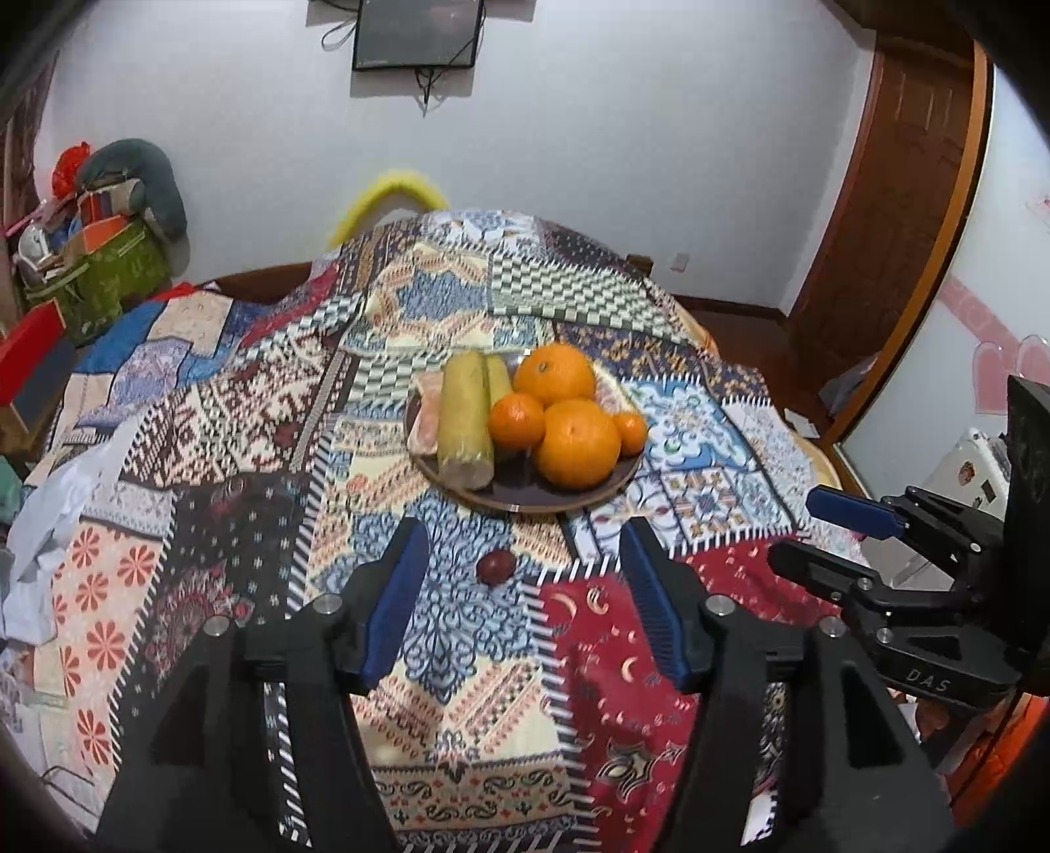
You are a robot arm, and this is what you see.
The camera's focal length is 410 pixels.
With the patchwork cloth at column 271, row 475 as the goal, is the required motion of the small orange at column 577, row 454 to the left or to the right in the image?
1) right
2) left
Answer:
2
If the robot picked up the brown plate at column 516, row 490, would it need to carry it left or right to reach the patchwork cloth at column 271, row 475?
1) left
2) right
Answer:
1
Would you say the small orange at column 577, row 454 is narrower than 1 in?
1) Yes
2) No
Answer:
2
